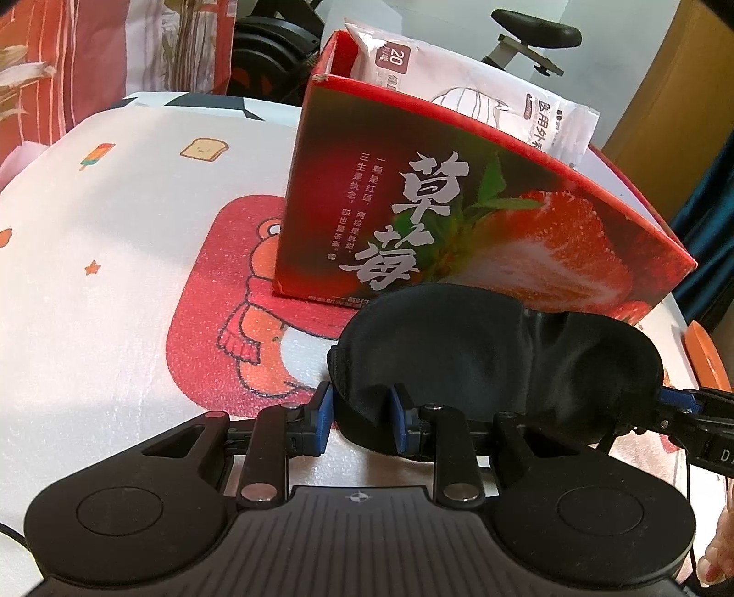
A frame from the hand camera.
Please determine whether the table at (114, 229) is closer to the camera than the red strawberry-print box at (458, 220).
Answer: No.
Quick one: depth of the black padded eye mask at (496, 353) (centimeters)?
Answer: 15.3 centimeters.
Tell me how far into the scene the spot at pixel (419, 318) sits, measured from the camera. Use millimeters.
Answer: 150 millimeters.
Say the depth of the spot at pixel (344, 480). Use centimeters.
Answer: 14.4 centimeters.
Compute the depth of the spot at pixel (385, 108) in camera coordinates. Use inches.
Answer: 4.4 inches.
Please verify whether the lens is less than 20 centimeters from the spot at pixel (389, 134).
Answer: Yes.
